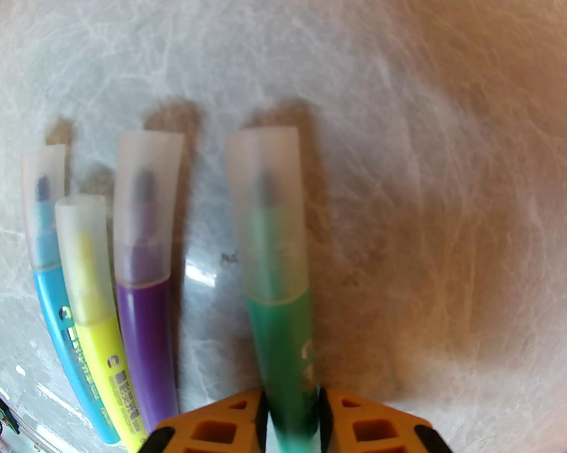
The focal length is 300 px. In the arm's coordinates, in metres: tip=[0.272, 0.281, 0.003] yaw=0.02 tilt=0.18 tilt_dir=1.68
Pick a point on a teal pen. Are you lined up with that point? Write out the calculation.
Teal pen: pixel (262, 156)
Spot straight below the gripper: (293, 391)
Error right in the image: about -0.007 m
Error up in the image: about 0.073 m
Image right, in the arm's axes = (cos(yaw), sin(yaw)) = (cos(0.02), sin(0.02)) = (1.000, 0.020)
Image up, in the arm's axes = (-sin(yaw), cos(yaw)) = (-0.020, 1.000)
Move = error right * image right + error up * image up = -0.007 * (1.000, 0.020) + 0.073 * (-0.020, 1.000) = (-0.008, 0.073) m
Target = tip + move = (0.272, 0.281) + (-0.008, 0.073) = (0.264, 0.354) m
Length of the move = sqrt((-0.008)^2 + 0.073^2) = 0.073 m
Lined up (within 0.02 m)? 0.073 >= 0.02, so no
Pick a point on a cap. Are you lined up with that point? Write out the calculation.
Cap: pixel (148, 156)
Spot straight below the gripper: (293, 391)
Error right in the image: about -0.033 m
Error up in the image: about 0.075 m
Image right, in the arm's axes = (cos(yaw), sin(yaw)) = (cos(0.02), sin(0.02)) = (1.000, 0.020)
Image up, in the arm's axes = (-sin(yaw), cos(yaw)) = (-0.020, 1.000)
Move = error right * image right + error up * image up = -0.033 * (1.000, 0.020) + 0.075 * (-0.020, 1.000) = (-0.035, 0.074) m
Target = tip + move = (0.272, 0.281) + (-0.035, 0.074) = (0.237, 0.355) m
Length of the move = sqrt((-0.035)^2 + 0.074^2) = 0.082 m
Lined up (within 0.02 m)? 0.082 >= 0.02, so no
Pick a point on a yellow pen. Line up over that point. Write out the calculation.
Yellow pen: pixel (79, 214)
Spot straight below the gripper: (293, 391)
Error right in the image: about -0.056 m
Error up in the image: about 0.062 m
Image right, in the arm's axes = (cos(yaw), sin(yaw)) = (cos(0.02), sin(0.02)) = (1.000, 0.020)
Image up, in the arm's axes = (-sin(yaw), cos(yaw)) = (-0.020, 1.000)
Move = error right * image right + error up * image up = -0.056 * (1.000, 0.020) + 0.062 * (-0.020, 1.000) = (-0.057, 0.061) m
Target = tip + move = (0.272, 0.281) + (-0.057, 0.061) = (0.215, 0.342) m
Length of the move = sqrt((-0.057)^2 + 0.061^2) = 0.083 m
Already lined up (within 0.02 m)? 0.083 >= 0.02, so no
